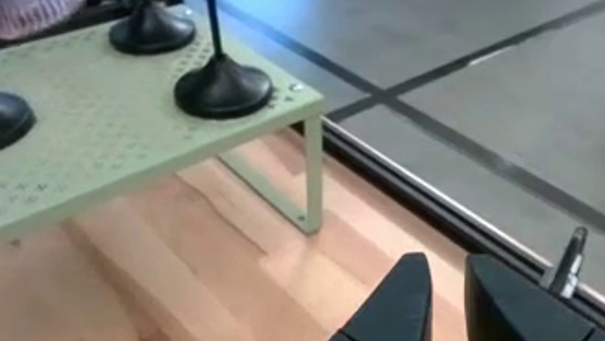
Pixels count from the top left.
Q: From where this photo was taken, how far away is the spot at (433, 110) in metres? Leave out the unit.
A: 2.25
Q: From where this photo was taken, how far away is the spot at (235, 158) in metres? Leave out the unit.
A: 0.61
Q: From where this photo was taken, how far away is the spot at (346, 99) in metres? Leave out the unit.
A: 2.33
